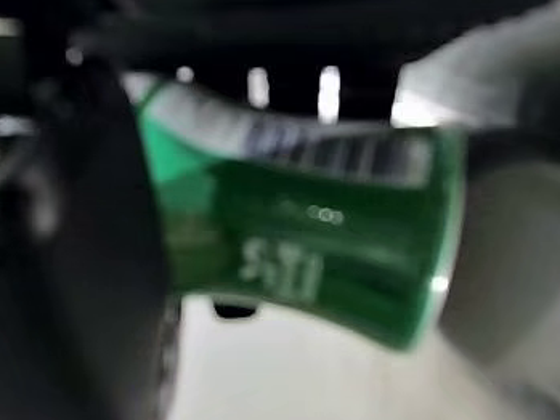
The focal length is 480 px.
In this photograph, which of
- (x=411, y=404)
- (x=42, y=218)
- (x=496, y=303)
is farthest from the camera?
(x=411, y=404)

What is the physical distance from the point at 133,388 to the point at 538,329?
3.97 inches

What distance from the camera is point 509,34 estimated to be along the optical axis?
0.127m

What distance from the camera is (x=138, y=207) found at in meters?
0.073

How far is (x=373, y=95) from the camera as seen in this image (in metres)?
0.108

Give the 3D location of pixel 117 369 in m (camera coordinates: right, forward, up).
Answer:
(-0.024, 0.076, -0.024)

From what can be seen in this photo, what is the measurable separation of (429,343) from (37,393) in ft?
0.408

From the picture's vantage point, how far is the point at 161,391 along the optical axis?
9.1cm

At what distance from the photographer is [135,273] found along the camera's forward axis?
0.242 ft

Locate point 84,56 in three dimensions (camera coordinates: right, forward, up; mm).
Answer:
(-26, 63, 20)

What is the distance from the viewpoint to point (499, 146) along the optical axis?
0.404 feet

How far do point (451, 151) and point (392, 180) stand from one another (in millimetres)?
12

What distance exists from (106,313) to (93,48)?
0.037 m

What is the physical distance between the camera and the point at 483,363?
13.9 centimetres

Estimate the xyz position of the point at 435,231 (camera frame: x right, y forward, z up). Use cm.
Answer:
(2.7, 8.5, -0.4)

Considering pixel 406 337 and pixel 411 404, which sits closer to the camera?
pixel 406 337

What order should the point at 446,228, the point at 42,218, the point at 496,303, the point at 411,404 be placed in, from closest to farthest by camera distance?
the point at 42,218
the point at 446,228
the point at 496,303
the point at 411,404

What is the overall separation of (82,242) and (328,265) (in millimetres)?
44

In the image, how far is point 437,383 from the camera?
16.3 centimetres

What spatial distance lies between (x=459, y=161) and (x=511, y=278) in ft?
0.151

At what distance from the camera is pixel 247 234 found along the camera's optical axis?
0.289 ft

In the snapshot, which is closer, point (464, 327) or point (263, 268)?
point (263, 268)

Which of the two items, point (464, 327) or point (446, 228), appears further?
point (464, 327)
